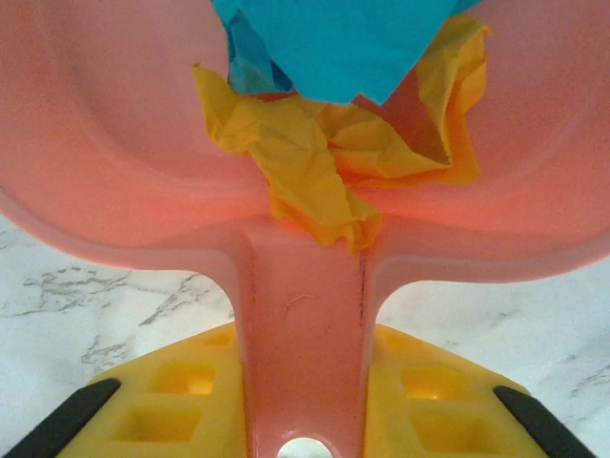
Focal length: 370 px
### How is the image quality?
The image is bright and clear enough to make out the main objects, though a little soft.

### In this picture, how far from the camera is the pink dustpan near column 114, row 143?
9.1 cm

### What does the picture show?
A yellow gripper holds the handle of a pink dustpan with crumpled blue and orange-yellow scraps in it, above a white marbled surface.

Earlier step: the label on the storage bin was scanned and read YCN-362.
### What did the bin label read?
It read YCN-362.

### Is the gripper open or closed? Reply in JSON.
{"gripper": "closed"}

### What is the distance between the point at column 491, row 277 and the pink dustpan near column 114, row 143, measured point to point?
8.8 cm

